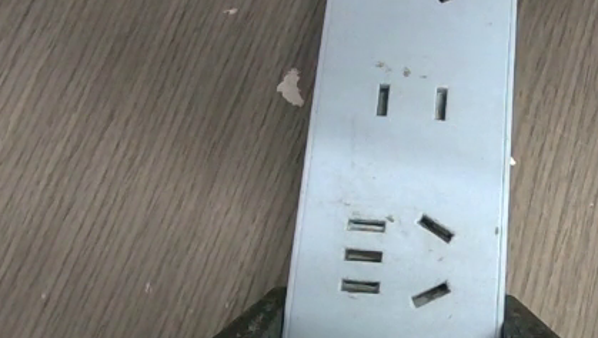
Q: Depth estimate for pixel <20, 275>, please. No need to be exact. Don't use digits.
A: One hundred fifty-four millimetres.
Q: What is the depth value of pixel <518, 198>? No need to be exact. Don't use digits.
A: One hundred sixty-two millimetres.
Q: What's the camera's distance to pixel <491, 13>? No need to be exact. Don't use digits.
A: One hundred thirty-nine millimetres.
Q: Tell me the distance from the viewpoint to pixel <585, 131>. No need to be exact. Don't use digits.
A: One hundred sixty-eight millimetres.
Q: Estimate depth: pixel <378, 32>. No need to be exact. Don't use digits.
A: One hundred forty-one millimetres.
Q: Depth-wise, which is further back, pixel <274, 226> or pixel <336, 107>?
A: Pixel <274, 226>.
